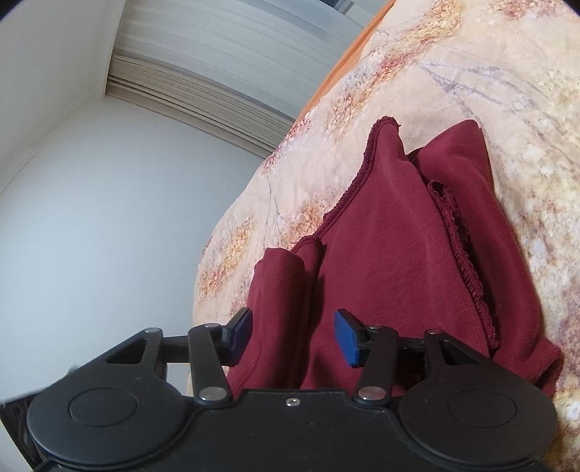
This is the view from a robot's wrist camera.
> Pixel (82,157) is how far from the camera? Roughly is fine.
161 cm
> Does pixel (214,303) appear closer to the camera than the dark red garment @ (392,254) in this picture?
no
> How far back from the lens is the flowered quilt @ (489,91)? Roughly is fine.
12 cm
